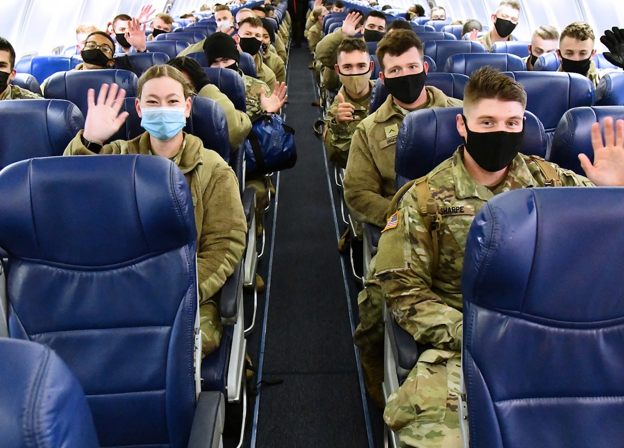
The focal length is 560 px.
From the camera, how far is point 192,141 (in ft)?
8.67

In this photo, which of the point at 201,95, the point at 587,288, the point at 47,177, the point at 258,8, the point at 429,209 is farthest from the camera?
the point at 258,8

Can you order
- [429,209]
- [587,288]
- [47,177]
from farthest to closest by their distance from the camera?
[429,209], [47,177], [587,288]

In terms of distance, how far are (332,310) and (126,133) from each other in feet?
5.78

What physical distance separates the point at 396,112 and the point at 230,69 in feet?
4.75

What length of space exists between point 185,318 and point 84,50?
3859 millimetres

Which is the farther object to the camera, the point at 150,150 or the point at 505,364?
the point at 150,150

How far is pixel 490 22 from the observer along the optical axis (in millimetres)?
13051

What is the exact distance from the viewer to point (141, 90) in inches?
105

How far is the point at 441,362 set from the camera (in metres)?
1.96

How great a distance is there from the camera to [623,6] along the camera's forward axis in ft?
25.6

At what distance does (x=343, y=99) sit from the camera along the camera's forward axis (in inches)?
171

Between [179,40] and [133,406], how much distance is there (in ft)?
18.6

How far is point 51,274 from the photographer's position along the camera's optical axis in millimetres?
1815

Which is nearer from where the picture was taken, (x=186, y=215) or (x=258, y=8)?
(x=186, y=215)

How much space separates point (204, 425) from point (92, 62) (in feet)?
13.2

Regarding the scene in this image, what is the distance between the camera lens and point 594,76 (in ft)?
15.8

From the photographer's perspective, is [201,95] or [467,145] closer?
[467,145]

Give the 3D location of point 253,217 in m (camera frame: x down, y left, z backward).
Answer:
(-0.04, 0.38, -3.62)

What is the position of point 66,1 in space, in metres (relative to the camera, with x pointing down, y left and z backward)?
(-4.15, 4.58, -10.35)

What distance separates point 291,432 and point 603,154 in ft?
6.23

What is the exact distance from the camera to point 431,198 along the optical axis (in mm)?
2214

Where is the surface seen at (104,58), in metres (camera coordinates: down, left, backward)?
(-1.43, 1.80, -4.81)
